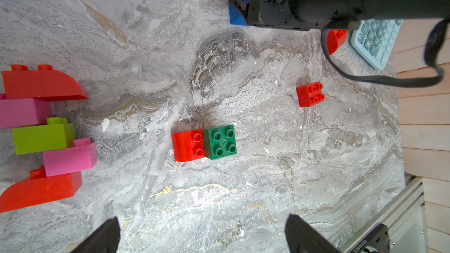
1. How much further along its pointing direction must the tool tip go to reach the level of the pink brick located at (2, 113) in centimetres? Tell me briefly.
5.5 cm forward.
2. vertical gripper-frame offset to the pink brick located at (2, 113) in centimetres? Tell me briefly.
You need 3.9 cm up.
3. Determine the left-right offset of the pink brick located at (2, 113) from the fingertips. Measure in centimetres. Tell me briefly.
About 14.7 cm left, I think.
4. Tell me which way, left or right, the TCP should go for the lime brick located at (36, 138). Tell me briefly.
Left, that's it.
5. Does reaching the dark green lego brick located at (219, 143) mean moving the hand left or right? Tell me briefly.
Should be right.
